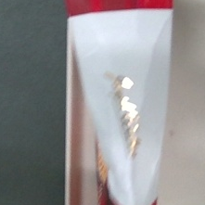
(1) how much deeper in the frame is the spot at (36,147) than the red cookie box seen at (123,115)
(Unit: millimeters) Tell me briefly.
Solution: The spot at (36,147) is 124 mm farther back.
(2) how much deeper in the frame is the spot at (162,202) than the spot at (152,142)
(Unit: millimeters) Tell me briefly.
Solution: The spot at (162,202) is 116 mm farther back.
(3) distance from camera to the spot at (23,89)? (Unit: millimeters) Tell me briefly.
Solution: It's 244 mm away.
(4) the camera and the spot at (21,61) less than 400 mm apart? Yes or no?
Solution: yes
(5) Can you estimate how far the spot at (75,83) is from the red cookie box seen at (123,115)? (Unit: millimeters) Tell me briefly.
Solution: 112 mm
(6) Depth to the spot at (75,83), please. (Unit: millimeters) Tell me briefly.
Solution: Maybe 235 mm.
